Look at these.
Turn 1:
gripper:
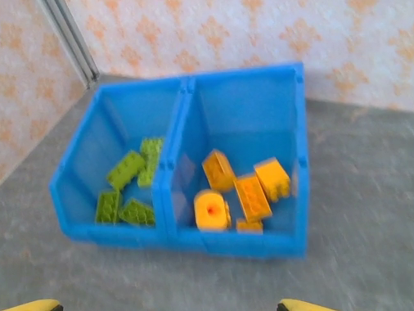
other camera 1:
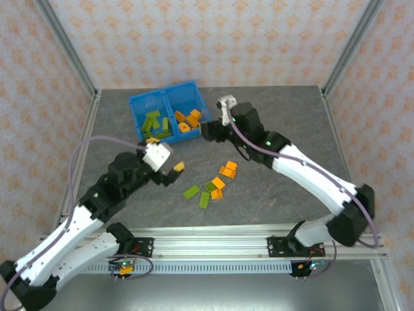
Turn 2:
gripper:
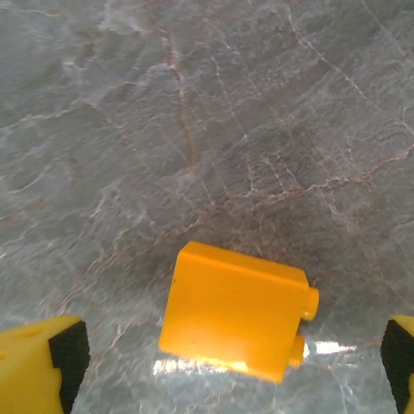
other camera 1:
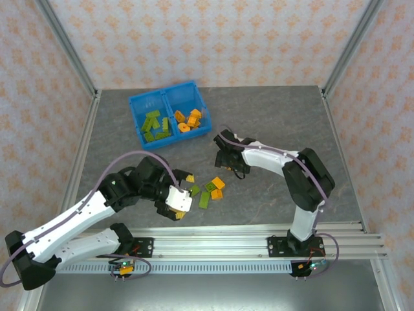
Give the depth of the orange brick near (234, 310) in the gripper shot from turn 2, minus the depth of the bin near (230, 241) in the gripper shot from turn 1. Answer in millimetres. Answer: -262
